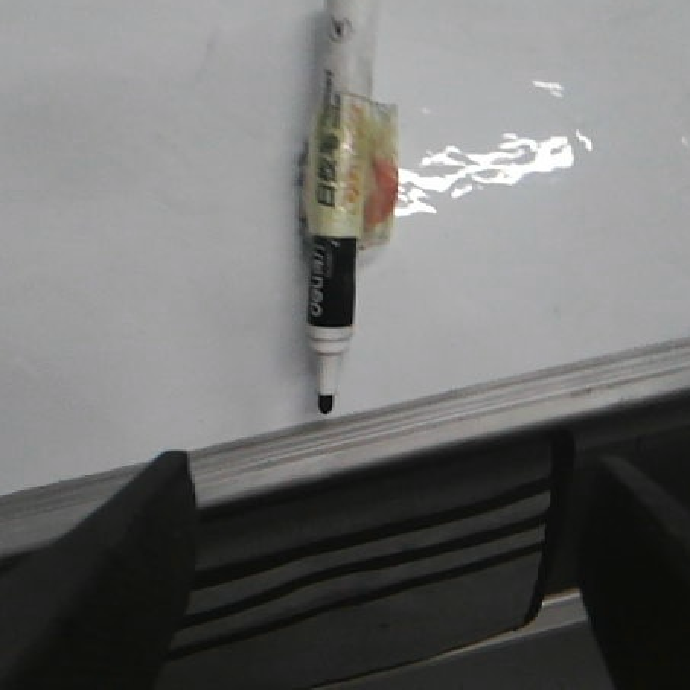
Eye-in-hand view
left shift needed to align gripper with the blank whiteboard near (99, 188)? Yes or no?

Yes

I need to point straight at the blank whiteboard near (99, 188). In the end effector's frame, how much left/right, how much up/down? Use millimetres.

Left by 87 mm, up by 21 mm

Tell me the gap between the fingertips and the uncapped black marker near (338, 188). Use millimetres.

120 mm

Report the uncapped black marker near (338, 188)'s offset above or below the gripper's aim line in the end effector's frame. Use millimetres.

Up by 24 mm

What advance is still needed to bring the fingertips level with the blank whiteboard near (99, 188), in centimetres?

13.1 cm

